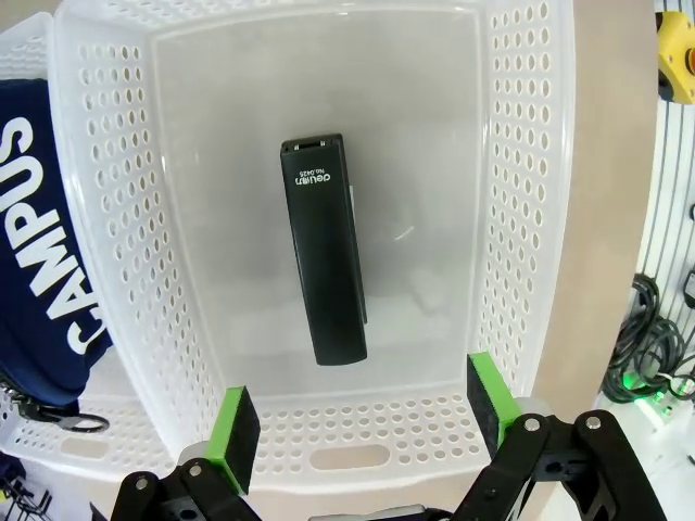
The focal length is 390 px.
1. Please work out how wide the black stapler is. Roughly is fine.
0.03 metres.
2. What is the longest dimension of the black stapler?
1: 0.18 metres
2: 0.12 metres
2
